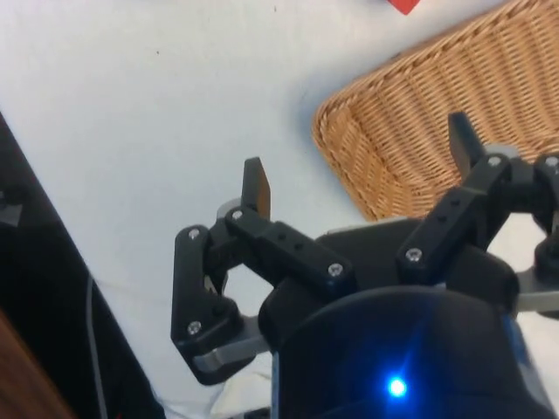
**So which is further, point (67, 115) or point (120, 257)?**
point (120, 257)

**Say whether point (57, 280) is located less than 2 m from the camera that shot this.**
yes

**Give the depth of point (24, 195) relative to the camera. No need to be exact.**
roughly 1.53 m

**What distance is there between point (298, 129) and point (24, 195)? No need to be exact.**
roughly 1.26 m

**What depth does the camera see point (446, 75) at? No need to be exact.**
roughly 0.46 m

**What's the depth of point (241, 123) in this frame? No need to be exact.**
roughly 0.52 m

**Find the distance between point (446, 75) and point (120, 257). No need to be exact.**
roughly 0.43 m

